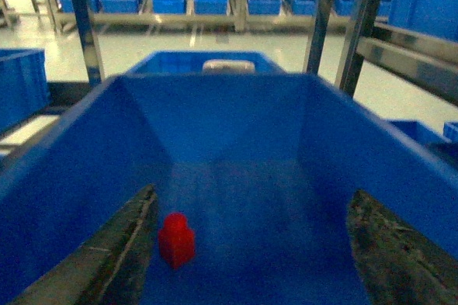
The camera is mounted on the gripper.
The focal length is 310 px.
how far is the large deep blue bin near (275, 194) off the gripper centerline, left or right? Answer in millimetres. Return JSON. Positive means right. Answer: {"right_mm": 70}
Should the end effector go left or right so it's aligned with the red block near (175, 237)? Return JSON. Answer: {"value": "left"}
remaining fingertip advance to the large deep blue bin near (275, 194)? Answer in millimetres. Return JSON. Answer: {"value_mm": 301}
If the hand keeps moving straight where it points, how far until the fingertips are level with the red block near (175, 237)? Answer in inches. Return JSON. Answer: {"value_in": 6.1}
